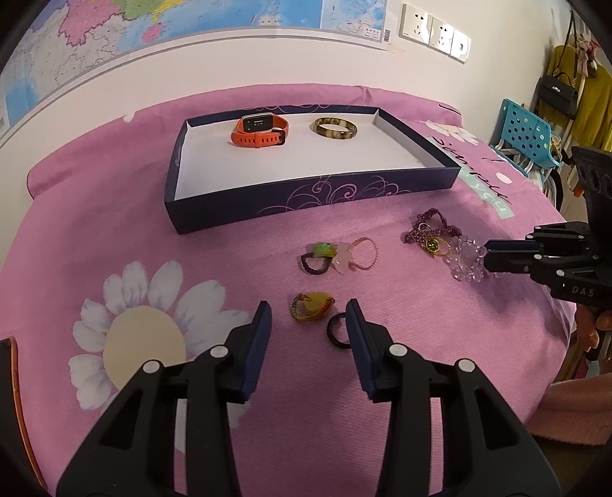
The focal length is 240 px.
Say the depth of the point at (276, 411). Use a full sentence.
The estimated depth of the point at (276, 411) from the camera is 9.6cm.
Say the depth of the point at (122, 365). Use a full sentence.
The estimated depth of the point at (122, 365) from the camera is 9.5cm.
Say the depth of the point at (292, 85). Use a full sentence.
The estimated depth of the point at (292, 85) from the camera is 34.3cm.
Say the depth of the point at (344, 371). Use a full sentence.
The estimated depth of the point at (344, 371) from the camera is 11.3cm.
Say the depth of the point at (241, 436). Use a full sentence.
The estimated depth of the point at (241, 436) from the camera is 8.5cm.
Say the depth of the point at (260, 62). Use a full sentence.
The estimated depth of the point at (260, 62) from the camera is 29.9cm.
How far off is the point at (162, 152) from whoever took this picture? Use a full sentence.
The camera's distance to the point at (162, 152) comes out to 25.0cm.
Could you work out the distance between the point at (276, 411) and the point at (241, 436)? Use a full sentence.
The vector from the point at (276, 411) to the point at (241, 436) has a length of 2.3cm.
